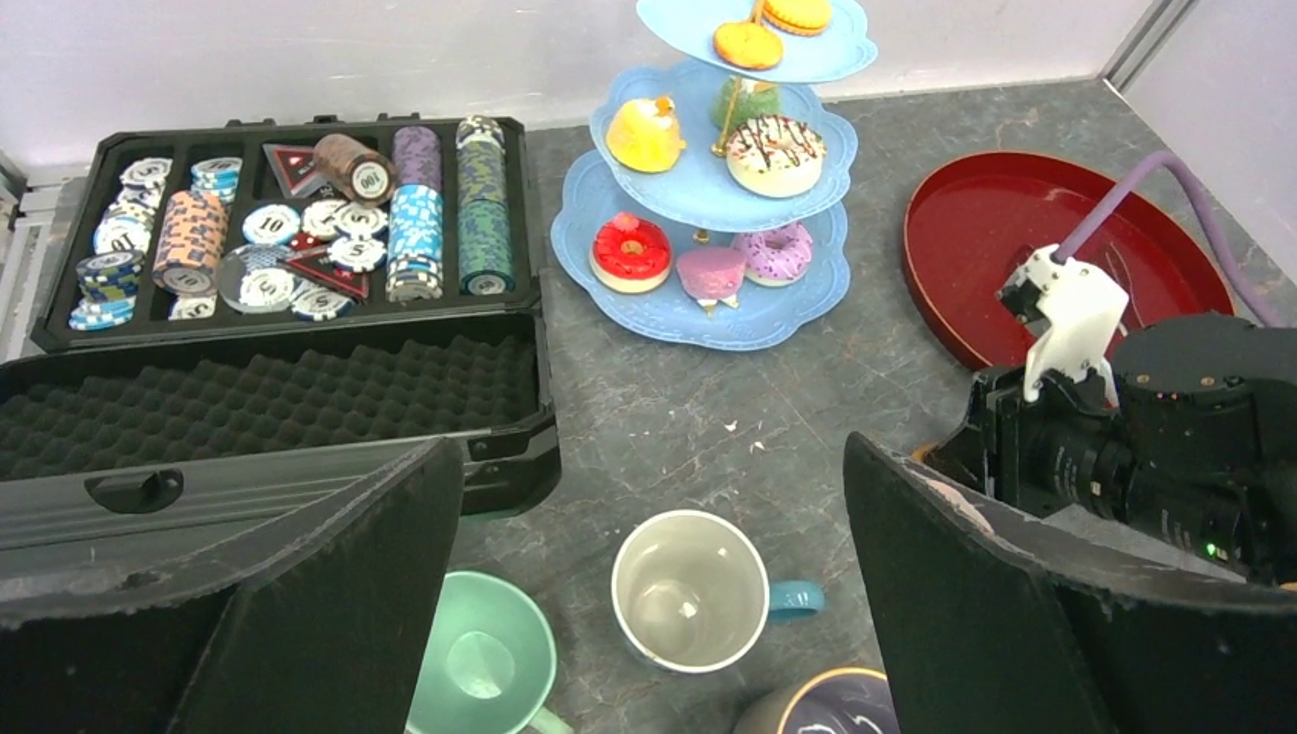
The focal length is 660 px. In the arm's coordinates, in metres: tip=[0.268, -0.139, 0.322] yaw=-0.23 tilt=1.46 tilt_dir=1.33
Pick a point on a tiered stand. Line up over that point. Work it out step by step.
Tiered stand: pixel (690, 199)
Spot straight below the gripper: (609, 671)
Gap right in the image ≈ 0.045 m
Gap up in the image ≈ 0.292 m
Image right, in the arm's axes = (cos(yaw), sin(yaw)) = (cos(-0.23), sin(-0.23)) = (0.974, -0.228)
Image up, in the arm's axes = (-sin(yaw), cos(yaw)) = (0.228, 0.974)
Move = gap right × image right + gap up × image up = 0.045 × (0.974, -0.228) + 0.292 × (0.228, 0.974) = (0.110, 0.274) m
New position = tip + move = (0.268, -0.139) + (0.110, 0.274) = (0.378, 0.135) m
Length of the move = √(0.110² + 0.274²) = 0.295 m
Lined up to begin with (within 0.02 m)? 0.295 ≥ 0.02, so no
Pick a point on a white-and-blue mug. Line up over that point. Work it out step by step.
White-and-blue mug: pixel (695, 595)
Spot straight below the gripper: (609, 671)
Gap right in the image ≈ 0.053 m
Gap up in the image ≈ 0.044 m
Image right, in the arm's axes = (cos(yaw), sin(yaw)) = (cos(-0.23), sin(-0.23)) = (0.974, -0.228)
Image up, in the arm's axes = (-sin(yaw), cos(yaw)) = (0.228, 0.974)
Move = gap right × image right + gap up × image up = 0.053 × (0.974, -0.228) + 0.044 × (0.228, 0.974) = (0.062, 0.031) m
New position = tip + move = (0.268, -0.139) + (0.062, 0.031) = (0.330, -0.108) m
Length of the move = √(0.062² + 0.031²) = 0.069 m
Lined up to begin with (within 0.02 m)? 0.069 ≥ 0.02, so no
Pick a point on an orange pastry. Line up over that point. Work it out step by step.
Orange pastry: pixel (750, 46)
Spot straight below the gripper: (609, 671)
Gap right in the image ≈ 0.068 m
Gap up in the image ≈ 0.313 m
Image right, in the arm's axes = (cos(yaw), sin(yaw)) = (cos(-0.23), sin(-0.23)) = (0.974, -0.228)
Image up, in the arm's axes = (-sin(yaw), cos(yaw)) = (0.228, 0.974)
Move = gap right × image right + gap up × image up = 0.068 × (0.974, -0.228) + 0.313 × (0.228, 0.974) = (0.138, 0.289) m
New position = tip + move = (0.268, -0.139) + (0.138, 0.289) = (0.406, 0.150) m
Length of the move = √(0.138² + 0.289²) = 0.320 m
Lined up to begin with (within 0.02 m)? 0.320 ≥ 0.02, so no
